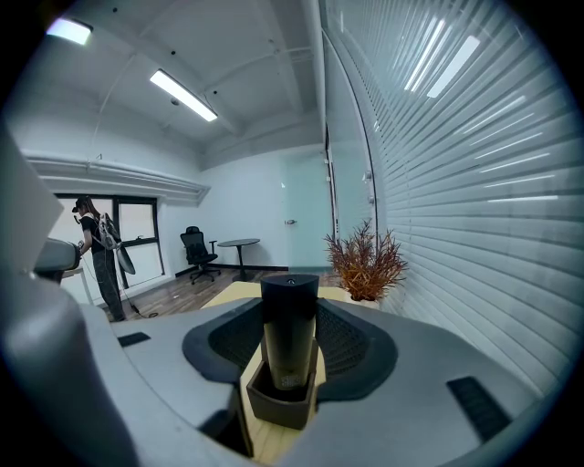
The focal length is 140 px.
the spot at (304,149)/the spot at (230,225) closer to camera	the spot at (304,149)
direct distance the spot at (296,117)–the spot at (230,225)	2.82m
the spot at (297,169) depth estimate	2.52m
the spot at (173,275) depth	2.47m
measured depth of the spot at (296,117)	2.46m
